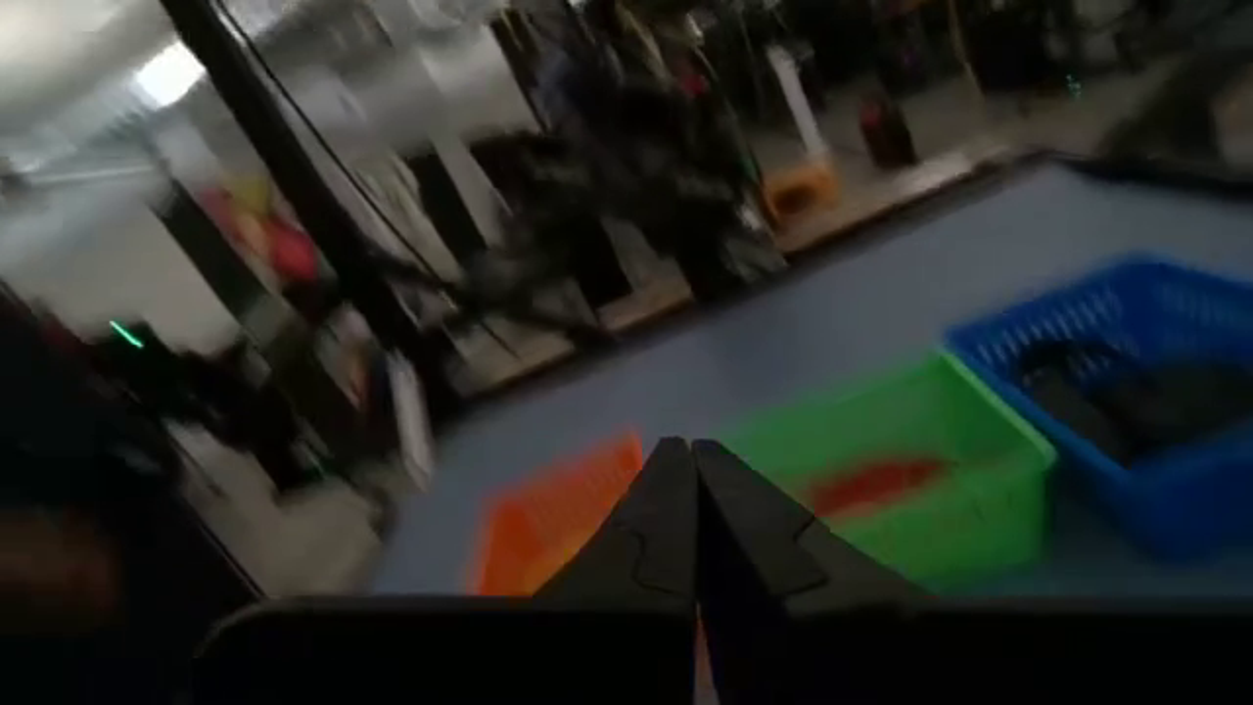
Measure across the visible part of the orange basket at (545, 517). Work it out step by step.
Actual size ≈ 13.0 cm
Edges: (476, 580), (635, 434)
Size in pixels = √((635 - 476)² + (580 - 434)²) = 216 px
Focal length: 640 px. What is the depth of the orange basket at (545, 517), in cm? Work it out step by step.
Distance from the camera = focal length × actual size / size in pixels = 640 × 13.0 / 216 = 38.5 cm
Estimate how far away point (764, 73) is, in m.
5.269
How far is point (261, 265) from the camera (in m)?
3.434
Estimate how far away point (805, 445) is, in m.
0.364
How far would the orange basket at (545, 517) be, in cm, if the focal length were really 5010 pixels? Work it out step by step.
Distance from the camera = focal length × actual size / size in pixels = 5010 × 13.0 / 216 = 301.5 cm
